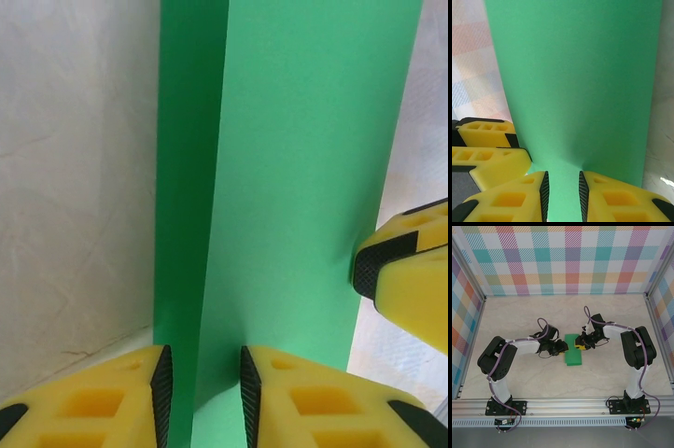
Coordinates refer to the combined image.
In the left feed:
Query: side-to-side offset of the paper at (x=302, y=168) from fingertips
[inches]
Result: Maybe 1.0 in right.
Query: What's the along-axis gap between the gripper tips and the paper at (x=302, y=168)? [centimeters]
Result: That'd be 2.2 cm.
